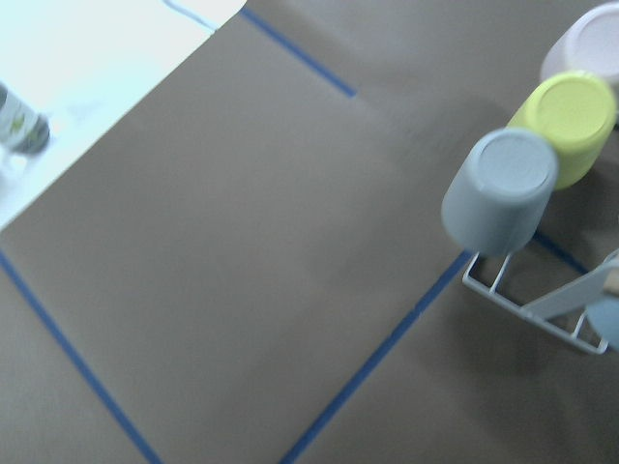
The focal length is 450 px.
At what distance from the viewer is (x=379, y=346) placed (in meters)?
0.43

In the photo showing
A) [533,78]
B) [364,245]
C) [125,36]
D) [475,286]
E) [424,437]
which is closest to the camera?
[424,437]

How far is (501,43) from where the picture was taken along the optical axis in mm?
510

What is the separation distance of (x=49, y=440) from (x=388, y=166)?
1.462ft

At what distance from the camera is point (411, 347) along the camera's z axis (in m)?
0.43

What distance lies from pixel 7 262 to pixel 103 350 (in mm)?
164

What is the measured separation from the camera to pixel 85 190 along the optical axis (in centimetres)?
52.3

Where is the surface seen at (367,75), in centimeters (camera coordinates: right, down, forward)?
(6.6, -18.4, 52.0)

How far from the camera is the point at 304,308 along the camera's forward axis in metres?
0.45

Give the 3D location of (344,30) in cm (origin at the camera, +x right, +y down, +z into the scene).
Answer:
(4.2, -24.6, 54.2)

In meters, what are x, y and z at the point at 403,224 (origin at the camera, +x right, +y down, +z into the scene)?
(0.096, -0.010, 0.462)

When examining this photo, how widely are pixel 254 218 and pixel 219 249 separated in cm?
5.0

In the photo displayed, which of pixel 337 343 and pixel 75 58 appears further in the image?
pixel 75 58

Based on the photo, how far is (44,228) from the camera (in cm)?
51.6

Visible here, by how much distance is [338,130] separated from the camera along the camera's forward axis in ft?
1.65

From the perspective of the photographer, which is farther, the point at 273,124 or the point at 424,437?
the point at 273,124

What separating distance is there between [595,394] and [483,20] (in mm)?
413

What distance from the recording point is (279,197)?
48.9 centimetres

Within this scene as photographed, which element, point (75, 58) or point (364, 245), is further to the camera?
point (75, 58)

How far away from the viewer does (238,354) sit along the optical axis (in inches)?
17.67

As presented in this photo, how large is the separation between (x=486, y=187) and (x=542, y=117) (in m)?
0.07

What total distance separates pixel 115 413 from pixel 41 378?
0.09 metres

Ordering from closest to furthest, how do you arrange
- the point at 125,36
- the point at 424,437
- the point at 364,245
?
1. the point at 424,437
2. the point at 364,245
3. the point at 125,36
